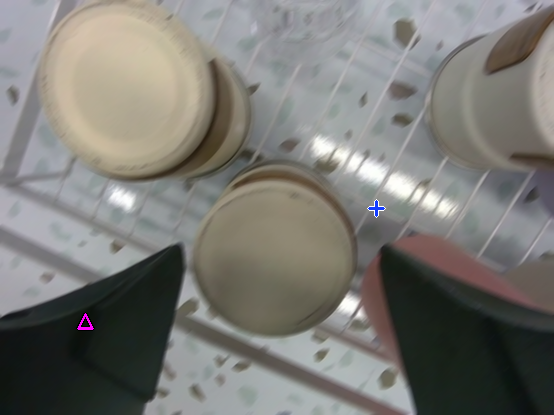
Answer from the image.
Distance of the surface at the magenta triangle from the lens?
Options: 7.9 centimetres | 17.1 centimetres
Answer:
7.9 centimetres
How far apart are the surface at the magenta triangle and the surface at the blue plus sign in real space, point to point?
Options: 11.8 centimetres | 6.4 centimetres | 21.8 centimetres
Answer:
21.8 centimetres
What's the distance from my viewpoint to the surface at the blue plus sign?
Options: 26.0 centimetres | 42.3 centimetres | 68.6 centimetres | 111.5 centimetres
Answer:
26.0 centimetres
